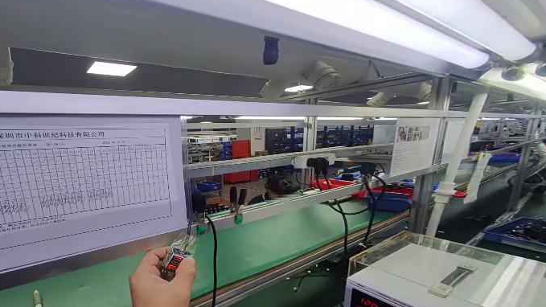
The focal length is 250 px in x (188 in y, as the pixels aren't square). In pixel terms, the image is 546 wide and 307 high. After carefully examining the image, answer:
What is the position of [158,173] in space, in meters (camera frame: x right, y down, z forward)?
(-0.141, 0.031, 0.296)

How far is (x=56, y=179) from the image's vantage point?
20.6cm

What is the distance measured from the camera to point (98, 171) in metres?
0.240

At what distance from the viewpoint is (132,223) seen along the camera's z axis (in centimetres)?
26.7

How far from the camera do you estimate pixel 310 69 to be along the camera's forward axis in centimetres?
93.8

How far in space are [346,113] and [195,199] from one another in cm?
73.0

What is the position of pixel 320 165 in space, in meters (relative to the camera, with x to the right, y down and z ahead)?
(0.133, 0.052, 0.859)

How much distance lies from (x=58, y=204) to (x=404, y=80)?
49.46 inches

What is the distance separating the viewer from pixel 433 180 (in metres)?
1.202

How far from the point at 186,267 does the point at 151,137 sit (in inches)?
8.40

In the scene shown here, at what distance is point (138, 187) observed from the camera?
0.275m

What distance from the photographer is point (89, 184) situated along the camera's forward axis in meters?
0.233

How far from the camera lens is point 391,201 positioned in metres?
1.075

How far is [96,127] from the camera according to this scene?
23.6cm

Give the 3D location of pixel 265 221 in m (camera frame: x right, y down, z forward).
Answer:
(-0.023, 0.329, 0.940)
